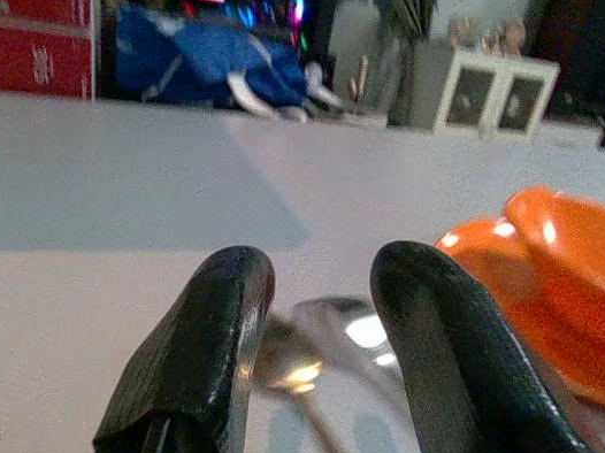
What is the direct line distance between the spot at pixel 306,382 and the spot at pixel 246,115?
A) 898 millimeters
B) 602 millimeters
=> B) 602 millimeters
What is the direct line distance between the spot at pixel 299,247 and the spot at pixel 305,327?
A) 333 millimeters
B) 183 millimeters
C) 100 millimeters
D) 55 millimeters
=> C) 100 millimeters
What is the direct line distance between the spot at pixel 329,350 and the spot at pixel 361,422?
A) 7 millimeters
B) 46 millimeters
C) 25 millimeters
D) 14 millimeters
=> B) 46 millimeters
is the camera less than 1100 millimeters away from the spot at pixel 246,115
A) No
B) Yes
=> B) Yes
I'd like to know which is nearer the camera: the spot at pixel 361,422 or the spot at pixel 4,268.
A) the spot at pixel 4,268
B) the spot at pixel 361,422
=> B) the spot at pixel 361,422
